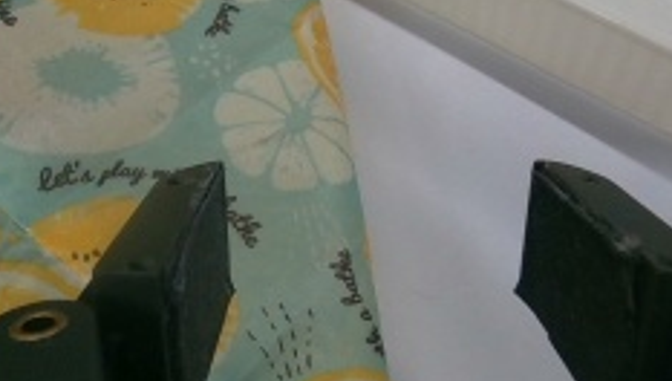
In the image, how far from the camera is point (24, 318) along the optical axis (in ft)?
0.225

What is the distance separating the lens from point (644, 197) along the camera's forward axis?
19.6 centimetres

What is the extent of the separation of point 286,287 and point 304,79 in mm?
62

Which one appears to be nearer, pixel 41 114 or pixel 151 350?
pixel 151 350

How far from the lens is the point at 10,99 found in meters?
0.143

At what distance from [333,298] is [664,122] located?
0.133 metres

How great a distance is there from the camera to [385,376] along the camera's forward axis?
132mm

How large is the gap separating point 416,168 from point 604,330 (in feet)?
0.442

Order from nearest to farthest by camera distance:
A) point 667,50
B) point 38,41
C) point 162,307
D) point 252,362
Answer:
point 162,307, point 252,362, point 38,41, point 667,50

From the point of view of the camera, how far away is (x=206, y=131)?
0.509 feet

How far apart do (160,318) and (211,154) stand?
3.36 inches

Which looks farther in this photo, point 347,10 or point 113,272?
point 347,10

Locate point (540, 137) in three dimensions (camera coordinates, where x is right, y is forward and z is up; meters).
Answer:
(0.070, 0.213, 0.018)

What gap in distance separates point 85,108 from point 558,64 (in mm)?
155

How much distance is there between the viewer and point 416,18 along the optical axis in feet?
0.821

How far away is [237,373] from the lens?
0.126 m

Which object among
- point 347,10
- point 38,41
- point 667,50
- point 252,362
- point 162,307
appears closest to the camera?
point 162,307

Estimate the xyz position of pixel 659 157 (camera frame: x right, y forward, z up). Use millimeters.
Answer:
(106, 203, 11)

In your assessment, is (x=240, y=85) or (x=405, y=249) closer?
(x=240, y=85)

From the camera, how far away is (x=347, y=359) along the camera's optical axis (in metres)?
0.131

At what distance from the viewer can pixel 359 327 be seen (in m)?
0.135

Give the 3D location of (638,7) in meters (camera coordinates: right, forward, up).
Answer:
(0.115, 0.236, 0.070)

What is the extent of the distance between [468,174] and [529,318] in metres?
0.052
